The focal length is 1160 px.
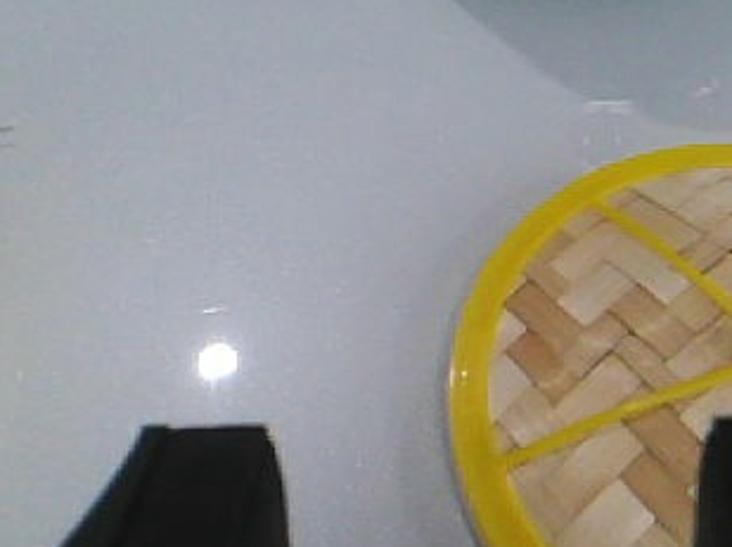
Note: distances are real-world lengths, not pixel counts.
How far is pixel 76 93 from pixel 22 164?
4.3 centimetres

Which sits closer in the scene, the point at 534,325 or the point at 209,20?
the point at 534,325

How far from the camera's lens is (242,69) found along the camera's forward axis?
0.53 meters

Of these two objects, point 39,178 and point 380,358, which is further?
point 39,178

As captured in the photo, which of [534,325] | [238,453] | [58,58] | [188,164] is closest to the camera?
[238,453]

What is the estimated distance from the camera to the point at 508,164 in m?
0.48

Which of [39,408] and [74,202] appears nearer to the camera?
[39,408]

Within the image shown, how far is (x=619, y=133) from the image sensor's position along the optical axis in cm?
48.8

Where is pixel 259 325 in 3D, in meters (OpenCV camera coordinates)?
(-0.040, 0.019, 0.448)

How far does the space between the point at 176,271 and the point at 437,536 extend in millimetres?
148

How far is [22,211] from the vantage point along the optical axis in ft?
1.59

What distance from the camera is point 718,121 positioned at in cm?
48.9

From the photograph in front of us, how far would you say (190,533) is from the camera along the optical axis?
98 mm

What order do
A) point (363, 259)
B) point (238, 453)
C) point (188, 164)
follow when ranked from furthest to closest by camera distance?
1. point (188, 164)
2. point (363, 259)
3. point (238, 453)

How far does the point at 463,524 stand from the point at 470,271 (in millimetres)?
102

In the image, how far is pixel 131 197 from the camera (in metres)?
0.49

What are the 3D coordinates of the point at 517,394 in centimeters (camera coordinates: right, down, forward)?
(5.2, 4.1, 39.8)

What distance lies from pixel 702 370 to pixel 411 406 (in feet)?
0.35

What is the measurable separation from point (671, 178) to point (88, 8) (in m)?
0.28

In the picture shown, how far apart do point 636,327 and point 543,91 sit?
147mm

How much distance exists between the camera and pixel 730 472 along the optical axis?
10.4cm

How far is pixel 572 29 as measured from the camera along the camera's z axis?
52.5 centimetres

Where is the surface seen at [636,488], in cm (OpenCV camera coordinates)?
(8.6, 6.8, 36.9)
